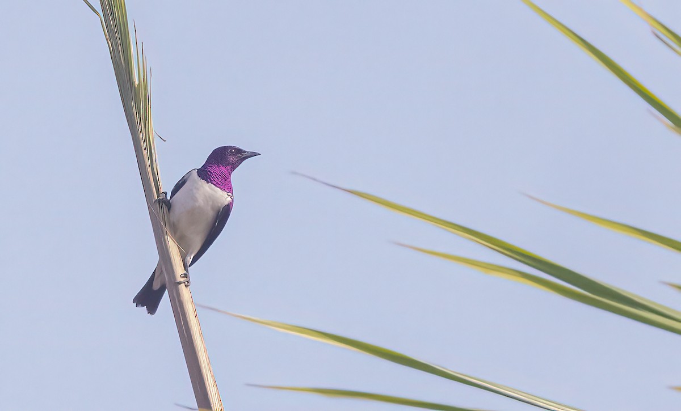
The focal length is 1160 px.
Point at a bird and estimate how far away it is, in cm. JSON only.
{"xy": [196, 216], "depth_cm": 93.7}
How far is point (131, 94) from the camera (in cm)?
56.5
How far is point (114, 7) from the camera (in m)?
0.541
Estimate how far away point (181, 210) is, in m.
0.931
